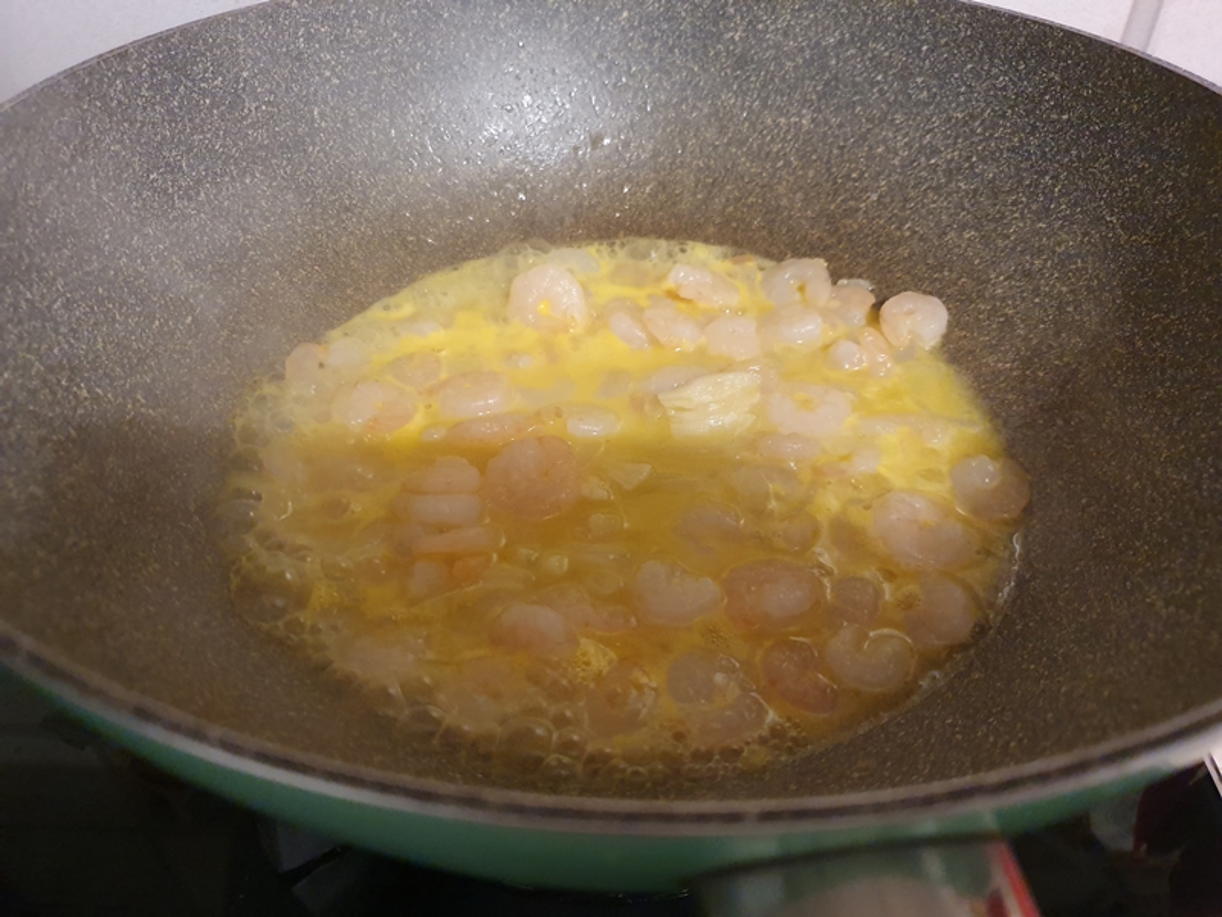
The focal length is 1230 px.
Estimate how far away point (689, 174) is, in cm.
35.8
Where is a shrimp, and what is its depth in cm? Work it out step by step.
Position in the image: (921, 532)
Edges: (874, 506), (970, 558)
Span in the image = sqrt((970 - 874)^2 + (558 - 506)^2) = 109 px
Real span ≈ 2.6 cm
Depth = focal length * real span / span in the image = 1230 * 2.6 / 109 = 29.3 cm
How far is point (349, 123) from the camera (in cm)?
33.1
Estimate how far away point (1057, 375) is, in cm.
31.2
